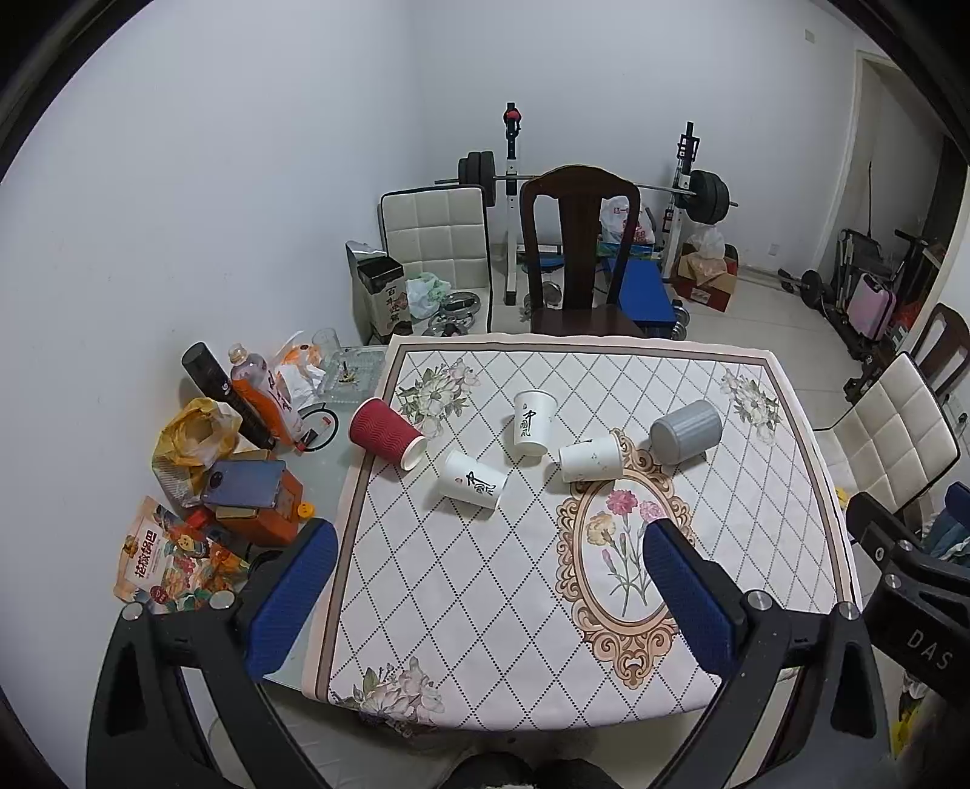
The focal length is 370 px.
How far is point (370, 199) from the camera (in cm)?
114.1
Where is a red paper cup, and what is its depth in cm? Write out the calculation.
Location: (379, 428)
Opposite edges: (375, 454), (399, 415)
Span in pixels = √((399 − 375)² + (454 − 415)²) = 46 px
Actual span ≈ 7.1 cm
Distance from the camera = focal length × actual span ÷ span in pixels = 370 × 7.1 ÷ 46 = 57.1 cm
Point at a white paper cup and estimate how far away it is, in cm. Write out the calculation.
Location: (470, 480)
Opposite edges: (443, 470), (501, 492)
Span in pixels = √((501 − 443)² + (492 − 470)²) = 62 px
Actual span ≈ 8.5 cm
Distance from the camera = focal length × actual span ÷ span in pixels = 370 × 8.5 ÷ 62 = 50.7 cm
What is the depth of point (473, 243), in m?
1.297
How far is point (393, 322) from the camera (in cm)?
117.5
